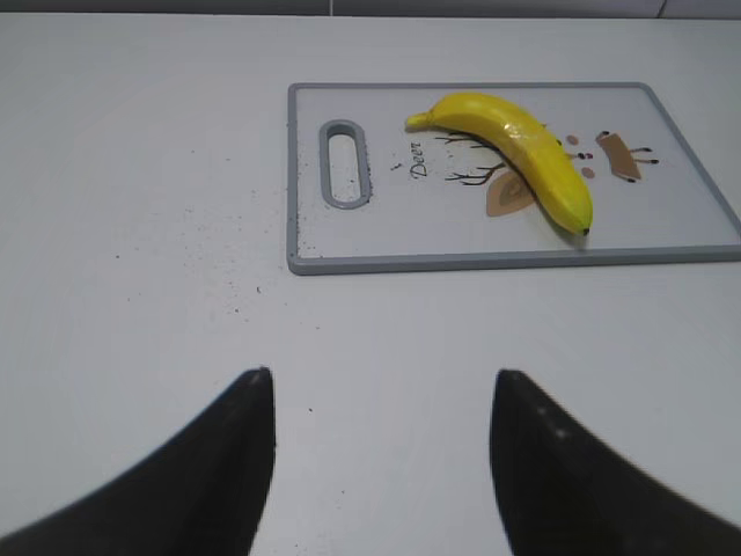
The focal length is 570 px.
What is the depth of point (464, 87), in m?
0.556
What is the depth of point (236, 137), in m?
0.505
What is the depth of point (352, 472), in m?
0.325
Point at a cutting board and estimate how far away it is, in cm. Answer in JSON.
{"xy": [511, 249], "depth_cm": 42.7}
